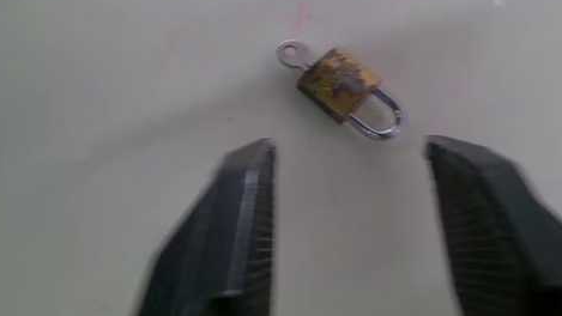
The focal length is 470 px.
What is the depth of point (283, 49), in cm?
18.0
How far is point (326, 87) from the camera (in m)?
0.170
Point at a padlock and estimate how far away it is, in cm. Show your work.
Pixel: (336, 81)
Endpoints: (285, 42), (398, 131)
Size in pixels = √((398 − 285)² + (131 − 42)²) = 144 px
True size ≈ 5.5 cm
Distance = focal length × true size ÷ size in pixels = 470 × 5.5 ÷ 144 = 18.0 cm
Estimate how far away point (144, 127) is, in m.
0.160
